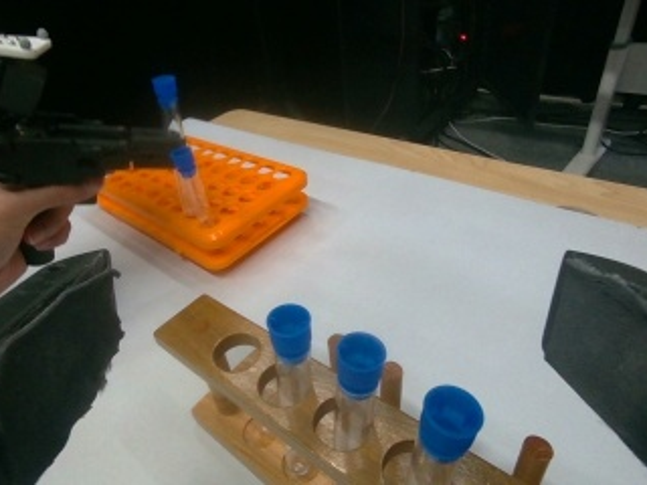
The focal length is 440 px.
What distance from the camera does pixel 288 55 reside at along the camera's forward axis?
1.595 m

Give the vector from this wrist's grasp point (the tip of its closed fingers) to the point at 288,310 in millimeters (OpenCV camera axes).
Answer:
(-12, 19, 52)

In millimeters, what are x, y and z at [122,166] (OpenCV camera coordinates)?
(-144, -54, 301)

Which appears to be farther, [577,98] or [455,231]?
[577,98]

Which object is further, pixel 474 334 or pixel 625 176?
pixel 625 176

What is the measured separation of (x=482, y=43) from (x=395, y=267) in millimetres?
1993

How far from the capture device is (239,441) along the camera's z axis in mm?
239

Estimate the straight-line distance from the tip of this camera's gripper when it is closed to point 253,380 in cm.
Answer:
9.5

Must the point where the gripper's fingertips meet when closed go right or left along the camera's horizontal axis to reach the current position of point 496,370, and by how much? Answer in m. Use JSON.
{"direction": "right", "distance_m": 0.107}

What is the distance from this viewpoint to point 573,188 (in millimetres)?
461

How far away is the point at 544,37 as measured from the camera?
4.794 ft

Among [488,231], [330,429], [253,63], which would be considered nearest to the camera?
[330,429]

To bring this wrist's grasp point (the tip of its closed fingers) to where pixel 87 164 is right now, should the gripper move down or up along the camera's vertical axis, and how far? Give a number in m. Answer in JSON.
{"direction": "up", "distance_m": 0.059}

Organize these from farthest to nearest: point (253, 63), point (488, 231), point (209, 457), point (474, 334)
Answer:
1. point (253, 63)
2. point (488, 231)
3. point (474, 334)
4. point (209, 457)

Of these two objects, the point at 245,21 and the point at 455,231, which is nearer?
the point at 455,231

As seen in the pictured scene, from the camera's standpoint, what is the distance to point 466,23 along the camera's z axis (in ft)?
6.504

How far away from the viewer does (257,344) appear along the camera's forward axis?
207 mm

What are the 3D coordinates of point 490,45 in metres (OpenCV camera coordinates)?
(0.719, -0.859, 1.972)

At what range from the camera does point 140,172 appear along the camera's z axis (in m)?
0.451

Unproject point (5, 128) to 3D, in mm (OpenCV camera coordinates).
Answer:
(-208, -75, 267)

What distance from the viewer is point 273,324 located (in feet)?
0.528

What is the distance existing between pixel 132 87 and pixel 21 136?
1.132 meters

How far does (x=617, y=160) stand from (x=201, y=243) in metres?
1.726

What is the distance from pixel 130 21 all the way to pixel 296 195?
43.56 inches

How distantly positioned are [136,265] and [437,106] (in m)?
1.743

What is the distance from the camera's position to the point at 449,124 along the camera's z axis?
79.51 inches

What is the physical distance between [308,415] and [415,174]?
35.1cm
